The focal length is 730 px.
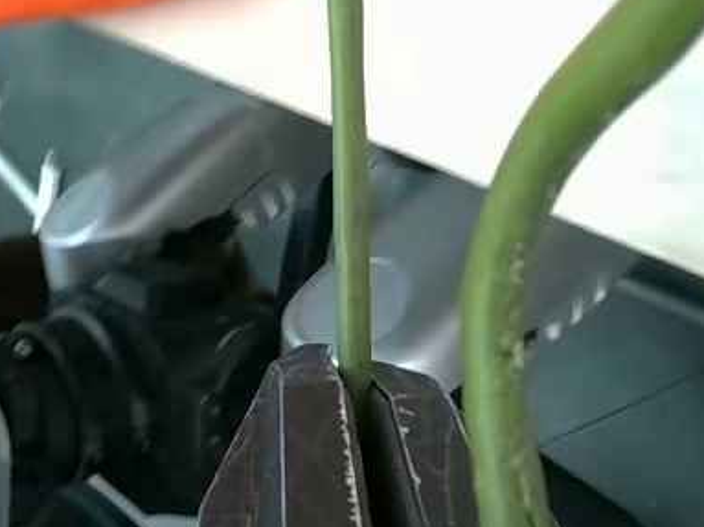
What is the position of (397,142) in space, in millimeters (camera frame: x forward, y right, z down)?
(184, 11, -30)

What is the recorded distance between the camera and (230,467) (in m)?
0.069

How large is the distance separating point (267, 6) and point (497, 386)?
0.174 metres

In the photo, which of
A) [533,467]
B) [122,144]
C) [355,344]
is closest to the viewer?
[533,467]

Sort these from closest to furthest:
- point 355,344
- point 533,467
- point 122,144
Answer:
point 533,467 → point 355,344 → point 122,144

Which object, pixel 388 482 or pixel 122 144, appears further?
pixel 122 144

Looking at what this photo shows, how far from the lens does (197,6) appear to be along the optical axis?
22.2 centimetres

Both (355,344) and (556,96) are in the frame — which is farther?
(355,344)

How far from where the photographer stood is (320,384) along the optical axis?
0.249ft

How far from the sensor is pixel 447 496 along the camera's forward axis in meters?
0.062

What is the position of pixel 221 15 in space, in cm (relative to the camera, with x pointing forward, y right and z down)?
(21.6, -3.8, -7.2)

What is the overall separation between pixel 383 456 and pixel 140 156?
41.3 centimetres

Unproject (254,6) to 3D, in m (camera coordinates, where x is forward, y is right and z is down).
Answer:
(0.208, -0.028, -0.072)

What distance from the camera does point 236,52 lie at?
214 mm

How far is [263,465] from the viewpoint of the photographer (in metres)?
0.066

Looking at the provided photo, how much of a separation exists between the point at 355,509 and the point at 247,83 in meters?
0.172

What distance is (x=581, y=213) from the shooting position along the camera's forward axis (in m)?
0.159

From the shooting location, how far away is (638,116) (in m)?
0.150

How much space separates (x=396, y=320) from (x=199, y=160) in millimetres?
185

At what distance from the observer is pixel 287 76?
20.3 cm
